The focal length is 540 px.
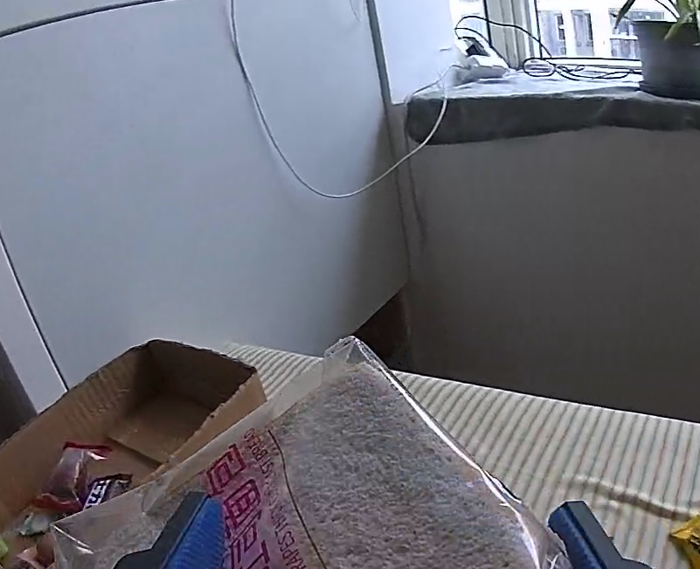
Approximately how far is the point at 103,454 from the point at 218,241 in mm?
269

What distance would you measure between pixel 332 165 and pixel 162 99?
0.957 ft

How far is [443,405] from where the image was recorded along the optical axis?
16.32 inches

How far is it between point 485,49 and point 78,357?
0.987 m

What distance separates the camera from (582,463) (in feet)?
1.084

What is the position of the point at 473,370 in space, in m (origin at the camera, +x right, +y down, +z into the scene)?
(0.221, 0.151, 0.941)

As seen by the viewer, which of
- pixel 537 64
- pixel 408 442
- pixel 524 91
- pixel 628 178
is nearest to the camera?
pixel 408 442

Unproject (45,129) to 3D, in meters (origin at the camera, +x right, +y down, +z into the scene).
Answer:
(-0.260, -0.142, 0.399)

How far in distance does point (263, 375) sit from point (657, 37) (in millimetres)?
687

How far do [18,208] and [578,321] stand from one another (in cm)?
75.0

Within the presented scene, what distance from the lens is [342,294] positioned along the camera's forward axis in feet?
2.601

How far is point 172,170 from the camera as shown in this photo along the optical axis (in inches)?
20.65

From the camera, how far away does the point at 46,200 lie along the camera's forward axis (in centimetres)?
40.9

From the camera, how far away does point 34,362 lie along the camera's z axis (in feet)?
1.319

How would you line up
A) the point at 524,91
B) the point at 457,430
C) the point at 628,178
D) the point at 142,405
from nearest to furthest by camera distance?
1. the point at 457,430
2. the point at 142,405
3. the point at 628,178
4. the point at 524,91

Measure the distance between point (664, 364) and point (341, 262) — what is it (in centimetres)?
51.6

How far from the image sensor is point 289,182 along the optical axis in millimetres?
672

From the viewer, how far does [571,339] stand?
2.619ft

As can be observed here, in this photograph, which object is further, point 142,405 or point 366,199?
point 366,199

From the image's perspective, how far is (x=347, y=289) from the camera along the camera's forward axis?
801 millimetres

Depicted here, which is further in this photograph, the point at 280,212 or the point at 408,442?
the point at 280,212

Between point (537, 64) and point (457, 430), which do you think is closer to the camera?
point (457, 430)

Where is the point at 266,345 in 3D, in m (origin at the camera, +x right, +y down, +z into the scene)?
(-0.105, 0.075, 0.670)
